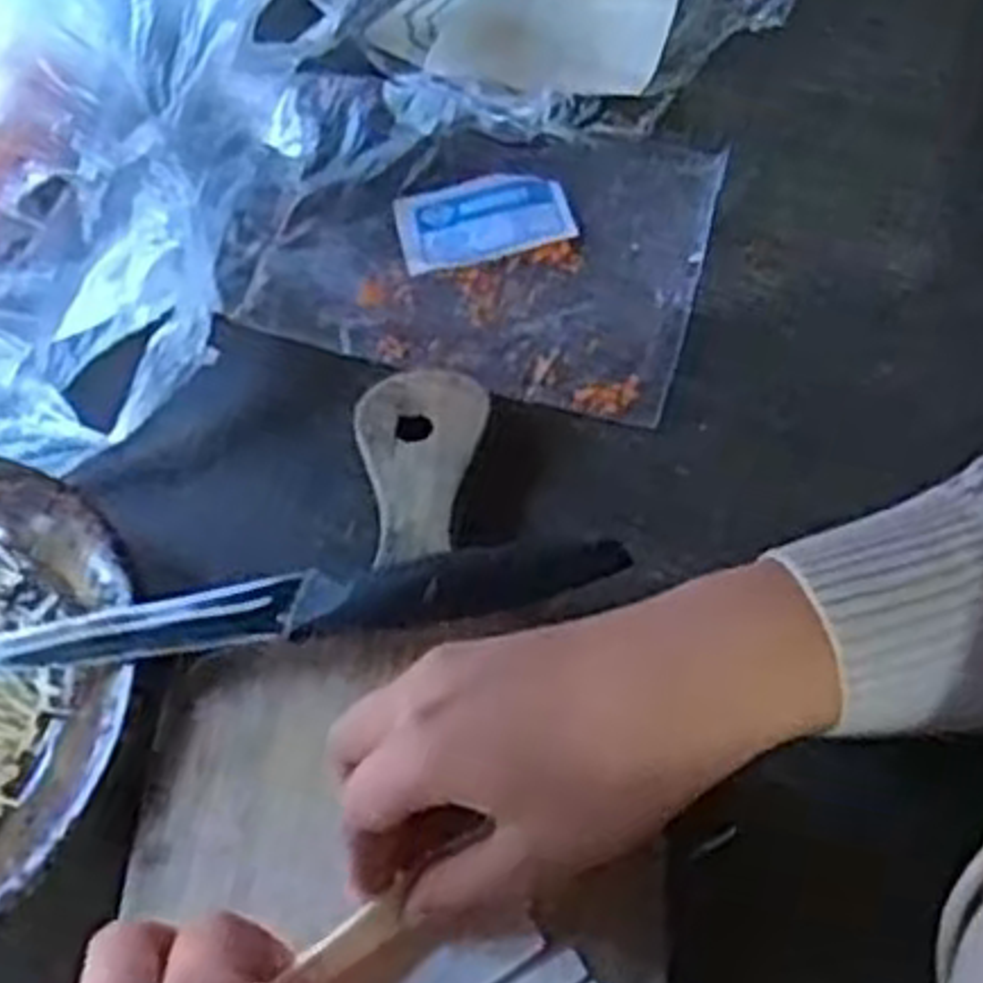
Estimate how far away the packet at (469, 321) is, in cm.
55.7
